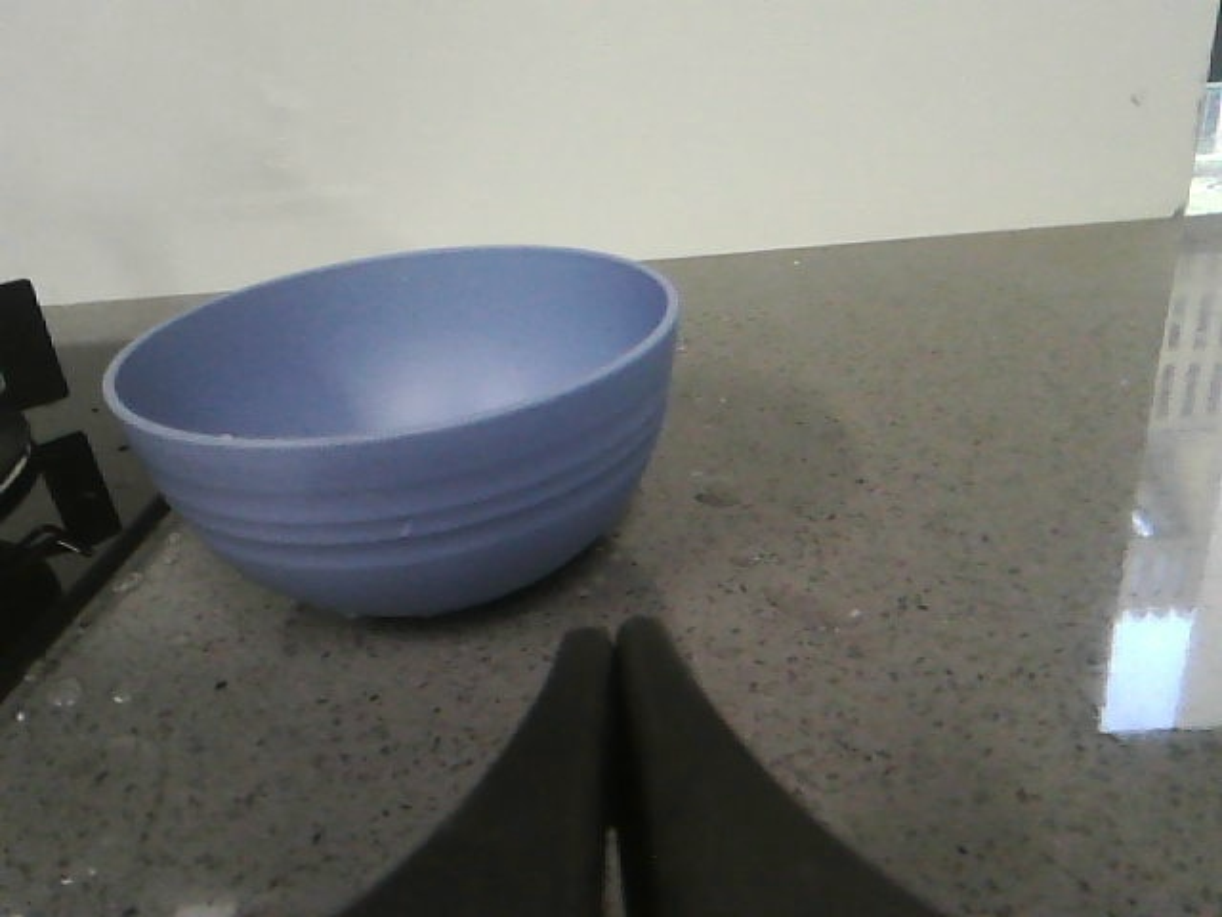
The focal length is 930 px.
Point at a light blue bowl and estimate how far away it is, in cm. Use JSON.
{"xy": [411, 430], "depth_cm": 18.7}
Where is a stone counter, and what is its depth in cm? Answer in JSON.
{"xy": [915, 480], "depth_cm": 29.6}
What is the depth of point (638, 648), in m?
0.104
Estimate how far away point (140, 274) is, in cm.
57.9
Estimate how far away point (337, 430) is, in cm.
30.2
